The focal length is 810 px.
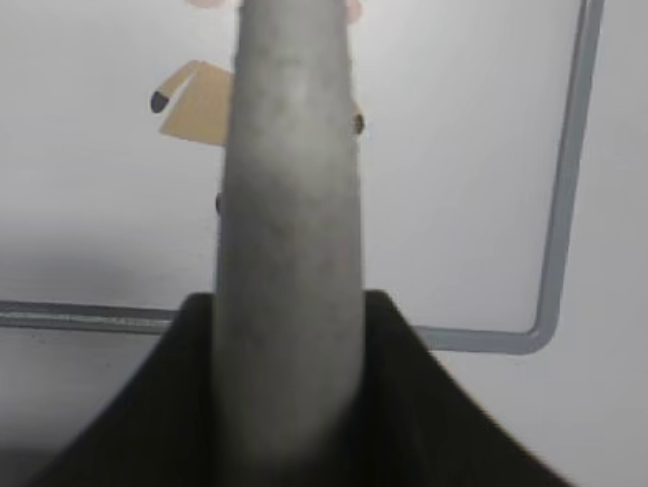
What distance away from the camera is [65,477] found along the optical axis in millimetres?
76

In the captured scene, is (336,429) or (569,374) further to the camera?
(569,374)

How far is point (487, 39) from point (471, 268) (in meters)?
0.076

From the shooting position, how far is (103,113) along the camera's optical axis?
249 millimetres

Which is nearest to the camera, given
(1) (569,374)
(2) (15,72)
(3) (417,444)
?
(3) (417,444)

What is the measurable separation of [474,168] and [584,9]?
2.50 inches

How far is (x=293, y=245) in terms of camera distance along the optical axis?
0.295 ft

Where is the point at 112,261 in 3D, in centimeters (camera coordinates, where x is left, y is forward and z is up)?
(6.7, 25.7, -0.6)

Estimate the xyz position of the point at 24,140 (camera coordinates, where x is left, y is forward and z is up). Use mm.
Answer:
(92, 246, 32)

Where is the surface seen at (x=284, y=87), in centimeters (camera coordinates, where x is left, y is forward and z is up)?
(0.4, 9.3, 1.8)

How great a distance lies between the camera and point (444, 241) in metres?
0.274

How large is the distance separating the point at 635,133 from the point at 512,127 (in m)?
0.047

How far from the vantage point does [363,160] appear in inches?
10.41

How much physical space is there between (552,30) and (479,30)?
0.082 ft

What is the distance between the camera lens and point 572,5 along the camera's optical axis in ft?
0.877

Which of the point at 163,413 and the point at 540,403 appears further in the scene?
the point at 540,403

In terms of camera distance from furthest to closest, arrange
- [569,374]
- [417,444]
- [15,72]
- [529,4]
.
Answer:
[569,374]
[529,4]
[15,72]
[417,444]

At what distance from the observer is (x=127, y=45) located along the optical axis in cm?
24.6

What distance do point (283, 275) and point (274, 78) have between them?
0.023 m

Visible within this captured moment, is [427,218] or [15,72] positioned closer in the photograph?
[15,72]

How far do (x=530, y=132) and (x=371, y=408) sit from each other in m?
0.196

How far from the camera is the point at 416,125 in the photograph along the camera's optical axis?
26.6 centimetres

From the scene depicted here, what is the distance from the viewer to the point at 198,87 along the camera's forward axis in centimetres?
25.2
